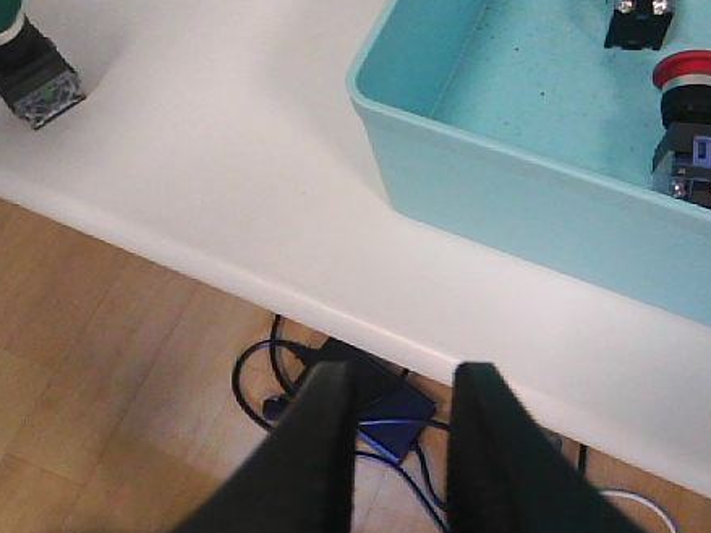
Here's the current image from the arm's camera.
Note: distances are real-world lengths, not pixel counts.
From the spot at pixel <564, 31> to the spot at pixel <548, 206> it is 0.157 metres.
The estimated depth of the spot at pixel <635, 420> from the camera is 0.340 metres.
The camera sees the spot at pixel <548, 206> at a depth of 0.309 metres.
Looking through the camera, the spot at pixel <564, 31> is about 0.422 metres away.
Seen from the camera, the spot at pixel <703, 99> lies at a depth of 0.351 metres.
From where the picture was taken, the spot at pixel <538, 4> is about 0.431 metres away.
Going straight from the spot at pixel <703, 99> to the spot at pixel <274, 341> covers 0.888 metres.
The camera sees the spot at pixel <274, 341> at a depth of 1.176 metres.
